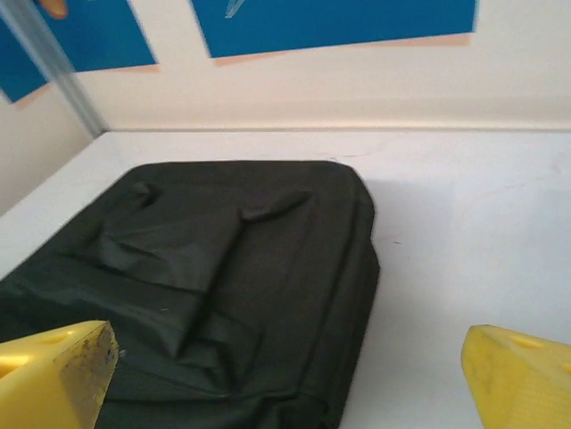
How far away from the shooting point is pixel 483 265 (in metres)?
0.347

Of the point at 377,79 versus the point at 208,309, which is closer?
the point at 208,309

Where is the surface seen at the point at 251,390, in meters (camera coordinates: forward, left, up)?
(0.210, 0.020, -0.106)

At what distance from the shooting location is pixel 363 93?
1.844 feet

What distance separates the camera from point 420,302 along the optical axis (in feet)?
1.097

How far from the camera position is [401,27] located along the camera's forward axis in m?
0.477

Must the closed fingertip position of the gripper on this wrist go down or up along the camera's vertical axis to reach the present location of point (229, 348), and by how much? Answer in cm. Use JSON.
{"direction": "down", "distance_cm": 5.2}

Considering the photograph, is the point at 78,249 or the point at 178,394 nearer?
the point at 178,394

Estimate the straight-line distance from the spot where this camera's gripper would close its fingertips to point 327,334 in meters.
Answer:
0.145

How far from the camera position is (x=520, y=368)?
0.238ft

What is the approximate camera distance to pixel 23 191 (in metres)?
0.732

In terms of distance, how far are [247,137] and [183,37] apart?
0.671ft

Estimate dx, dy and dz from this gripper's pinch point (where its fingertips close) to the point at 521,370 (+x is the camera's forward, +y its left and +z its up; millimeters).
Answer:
(-22, -48, 1)

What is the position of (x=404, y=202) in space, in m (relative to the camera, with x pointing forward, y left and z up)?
(0.435, -0.150, 0.015)

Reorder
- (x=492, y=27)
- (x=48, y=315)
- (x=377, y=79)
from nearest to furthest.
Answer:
1. (x=48, y=315)
2. (x=492, y=27)
3. (x=377, y=79)

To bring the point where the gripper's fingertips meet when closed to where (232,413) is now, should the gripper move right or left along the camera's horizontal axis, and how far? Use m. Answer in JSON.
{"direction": "left", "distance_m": 0.031}

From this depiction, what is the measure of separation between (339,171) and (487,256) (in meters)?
0.177

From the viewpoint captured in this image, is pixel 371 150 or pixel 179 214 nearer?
pixel 179 214

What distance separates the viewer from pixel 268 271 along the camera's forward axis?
0.265m

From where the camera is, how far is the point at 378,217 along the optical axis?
1.403 feet

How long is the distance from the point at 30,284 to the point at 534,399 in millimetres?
331

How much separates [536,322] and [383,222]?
17.7 cm

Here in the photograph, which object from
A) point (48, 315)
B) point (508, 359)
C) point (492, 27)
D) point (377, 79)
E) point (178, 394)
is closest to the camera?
point (508, 359)

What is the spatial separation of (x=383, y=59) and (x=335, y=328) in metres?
0.430

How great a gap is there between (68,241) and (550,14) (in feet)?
1.919

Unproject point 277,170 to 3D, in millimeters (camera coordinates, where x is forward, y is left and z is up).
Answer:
(360, 6, 45)

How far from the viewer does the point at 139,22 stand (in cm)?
62.5
